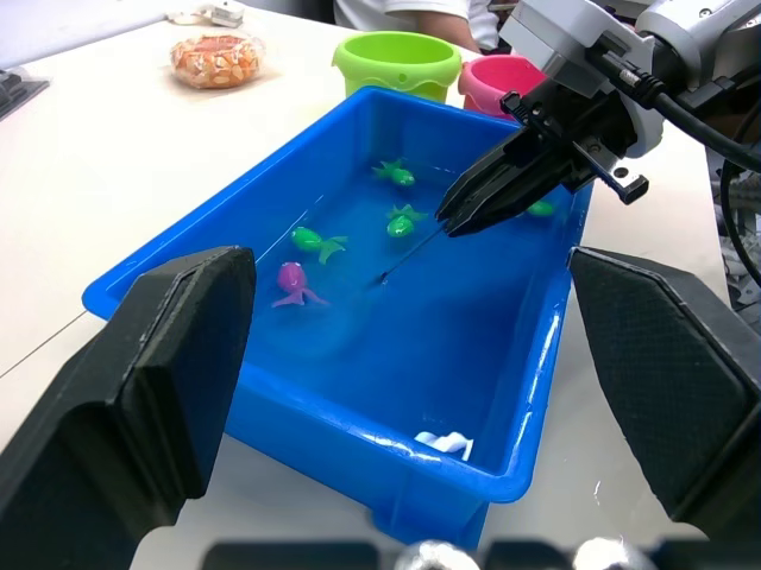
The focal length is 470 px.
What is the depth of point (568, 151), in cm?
22.6
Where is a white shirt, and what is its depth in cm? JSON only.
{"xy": [484, 20], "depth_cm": 101.5}
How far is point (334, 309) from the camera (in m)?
0.26
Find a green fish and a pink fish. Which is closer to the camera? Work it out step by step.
Green fish: at (307, 240), depth ≈ 29.9 cm
Pink fish: at (291, 278), depth ≈ 27.0 cm
Depths: 27.0 < 29.9
Closer: pink fish
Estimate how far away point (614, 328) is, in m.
0.08
